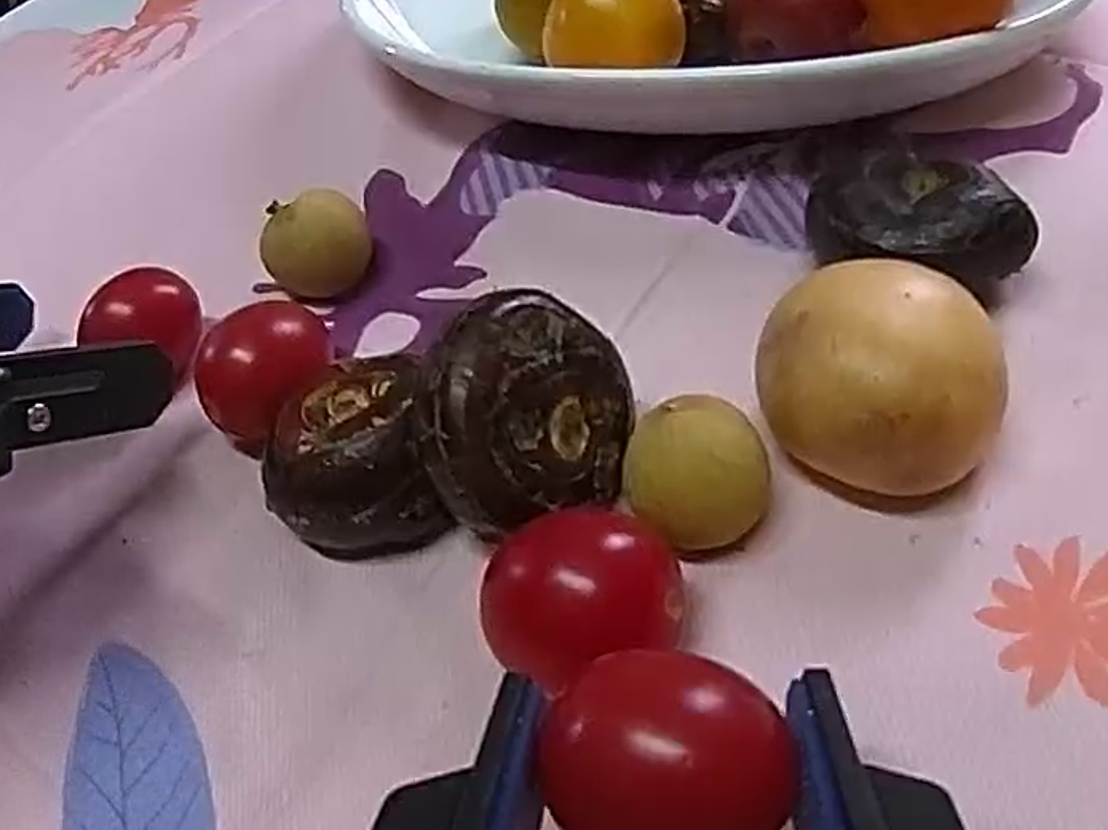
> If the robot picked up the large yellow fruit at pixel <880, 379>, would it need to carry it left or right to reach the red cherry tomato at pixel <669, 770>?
Left
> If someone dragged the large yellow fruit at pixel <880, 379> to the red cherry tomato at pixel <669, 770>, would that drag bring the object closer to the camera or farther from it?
Closer
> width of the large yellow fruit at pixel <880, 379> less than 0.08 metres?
Yes
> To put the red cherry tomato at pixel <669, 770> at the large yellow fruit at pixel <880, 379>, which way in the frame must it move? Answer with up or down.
Up
